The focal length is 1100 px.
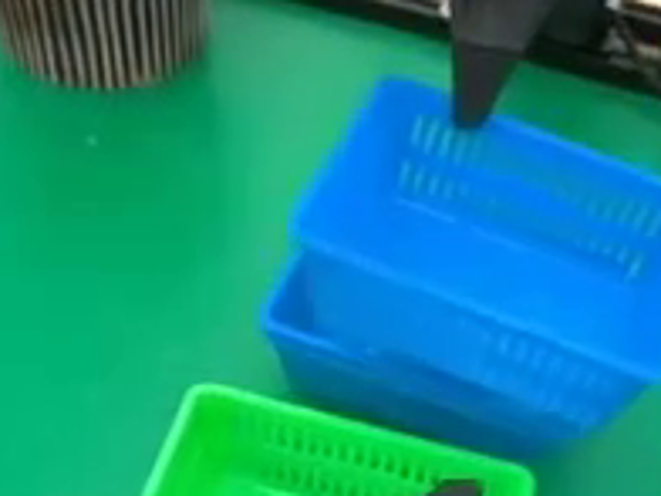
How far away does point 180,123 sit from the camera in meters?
0.671

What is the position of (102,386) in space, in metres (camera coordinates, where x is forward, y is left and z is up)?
(0.550, 0.109, -0.069)

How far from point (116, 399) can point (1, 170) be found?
0.550 ft

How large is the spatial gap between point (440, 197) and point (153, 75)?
243 millimetres

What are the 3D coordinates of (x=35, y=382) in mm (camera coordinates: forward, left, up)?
(550, 141, -67)

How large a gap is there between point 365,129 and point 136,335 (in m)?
0.168

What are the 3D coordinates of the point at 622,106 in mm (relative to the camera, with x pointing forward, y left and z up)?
(702, -190, 92)

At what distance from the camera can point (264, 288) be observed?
23.32 inches

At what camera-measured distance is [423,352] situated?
18.46 inches

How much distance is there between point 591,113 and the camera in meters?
0.696

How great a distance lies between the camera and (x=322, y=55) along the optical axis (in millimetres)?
716

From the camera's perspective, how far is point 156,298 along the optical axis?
1.924 ft

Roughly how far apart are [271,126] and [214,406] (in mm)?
241

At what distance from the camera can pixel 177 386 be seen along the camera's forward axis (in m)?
0.551

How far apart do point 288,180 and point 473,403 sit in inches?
8.39

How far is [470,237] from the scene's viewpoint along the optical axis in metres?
0.522

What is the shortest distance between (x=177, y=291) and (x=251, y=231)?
5.7 cm

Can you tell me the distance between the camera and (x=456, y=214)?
52.3 centimetres
